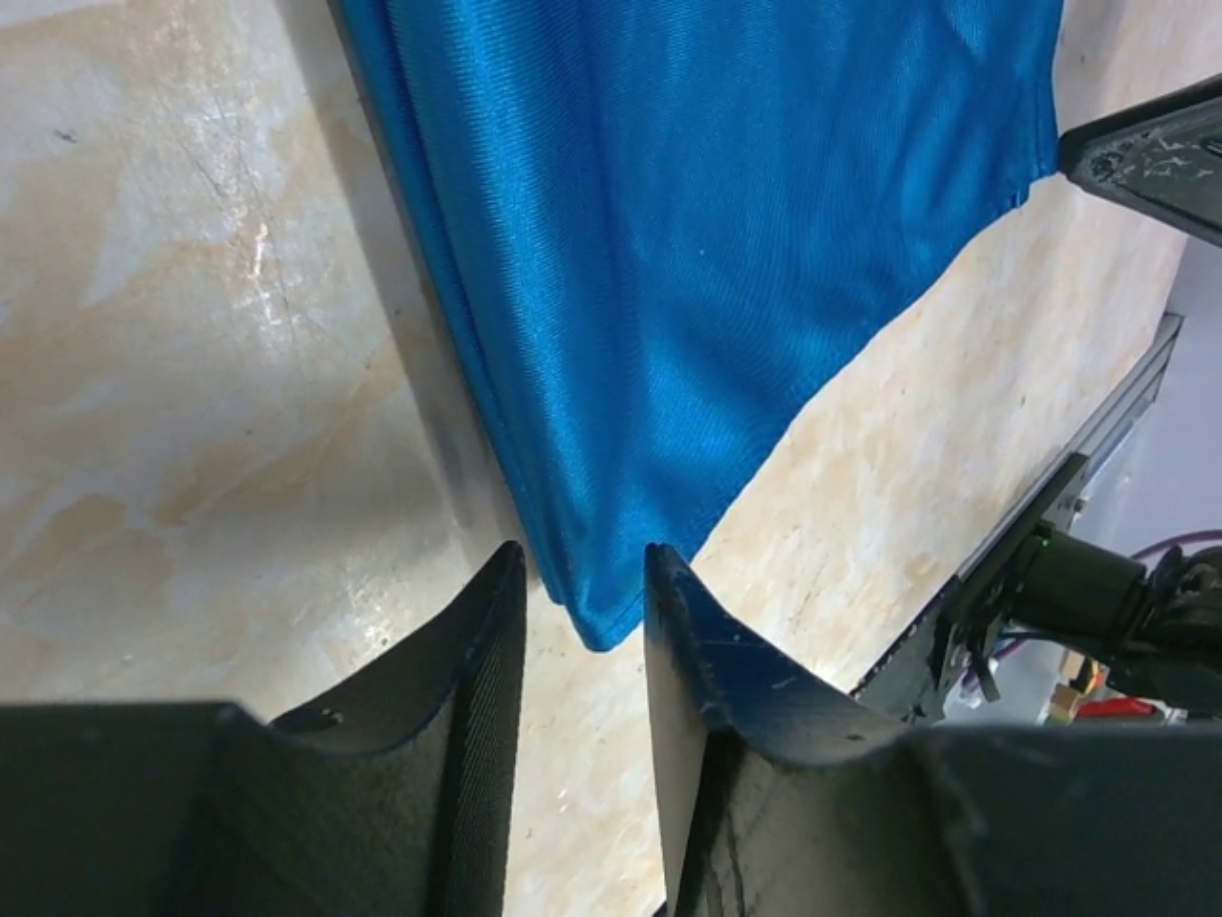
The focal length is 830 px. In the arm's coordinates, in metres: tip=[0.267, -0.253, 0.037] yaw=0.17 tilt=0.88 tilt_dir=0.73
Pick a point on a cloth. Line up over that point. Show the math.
Cloth: pixel (705, 172)
Spot straight below the gripper: (528, 534)
Gap right in the picture ≈ 0.052 m
Gap up in the picture ≈ 0.062 m
Picture right, in the arm's axes = (cos(yaw), sin(yaw)) = (cos(0.17), sin(0.17)) = (0.986, 0.169)
Picture up, in the arm's axes = (-sin(yaw), cos(yaw)) = (-0.169, 0.986)
Move = gap right * picture right + gap up * picture up = 0.052 * (0.986, 0.169) + 0.062 * (-0.169, 0.986) = (0.041, 0.070) m
Target = tip + move = (0.267, -0.253) + (0.041, 0.070) = (0.308, -0.183) m
Distance to move = sqrt(0.041^2 + 0.070^2) = 0.081 m
Already lined up (within 0.02 m)? 0.081 >= 0.02, so no
